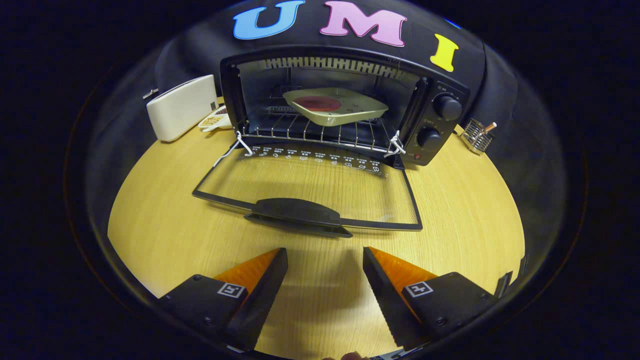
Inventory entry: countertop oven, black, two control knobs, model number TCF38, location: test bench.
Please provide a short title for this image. Robotic Gripper Facing an Open Oven
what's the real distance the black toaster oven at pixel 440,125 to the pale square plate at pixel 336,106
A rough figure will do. around 6in
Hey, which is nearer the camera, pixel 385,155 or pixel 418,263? pixel 418,263
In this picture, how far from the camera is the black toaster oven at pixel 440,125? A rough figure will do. around 7in
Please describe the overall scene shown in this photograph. A black toaster oven stands on a light wooden table with its glass door lowered and a pale dish resting on the rack inside. Colourful letters spelling UMI appear above it, with a white object to its left and a small wire holder to its right. Two gripper fingers with black-and-white markers extend into the foreground, and the wide-angle view is surrounded by a dark border.
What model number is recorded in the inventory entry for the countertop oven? The recorded model number is TCF38.
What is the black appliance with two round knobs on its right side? A toaster oven.
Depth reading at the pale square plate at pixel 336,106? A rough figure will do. around 8in
